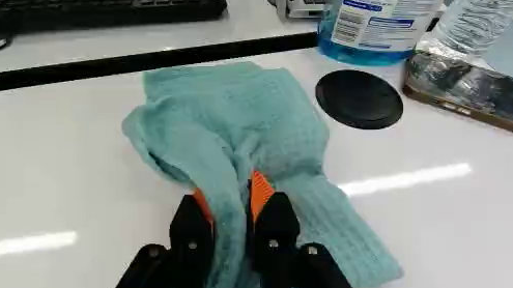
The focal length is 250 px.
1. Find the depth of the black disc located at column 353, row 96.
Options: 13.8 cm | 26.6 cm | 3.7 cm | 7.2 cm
26.6 cm
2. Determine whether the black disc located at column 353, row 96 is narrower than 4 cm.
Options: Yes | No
No
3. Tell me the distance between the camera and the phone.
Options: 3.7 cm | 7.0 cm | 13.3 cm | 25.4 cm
25.4 cm
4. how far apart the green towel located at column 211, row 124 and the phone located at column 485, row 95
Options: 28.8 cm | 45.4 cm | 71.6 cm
28.8 cm
